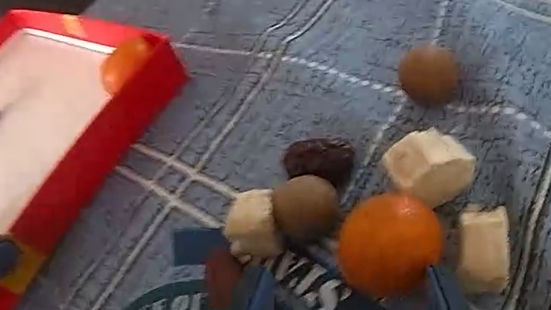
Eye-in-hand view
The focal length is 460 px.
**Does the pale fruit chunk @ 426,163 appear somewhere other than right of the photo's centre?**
no

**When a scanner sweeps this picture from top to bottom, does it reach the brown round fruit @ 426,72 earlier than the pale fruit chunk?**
yes

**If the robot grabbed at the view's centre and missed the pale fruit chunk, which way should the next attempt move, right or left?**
right

